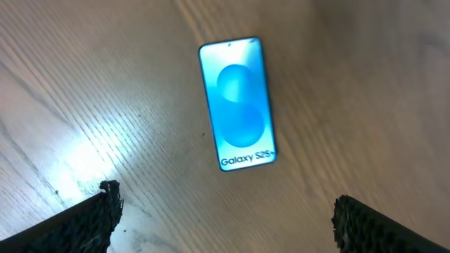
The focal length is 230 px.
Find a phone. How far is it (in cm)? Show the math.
Location: (232, 60)
Edges: (229, 41), (248, 167)
Apparent span = √((248 - 229)² + (167 - 41)²) = 127 px
True span ≈ 16.0 cm
Depth = focal length × true span / apparent span = 230 × 16.0 / 127 = 29.0 cm
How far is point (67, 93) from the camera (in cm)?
26.5
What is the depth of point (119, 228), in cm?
29.6
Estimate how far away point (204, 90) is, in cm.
28.2
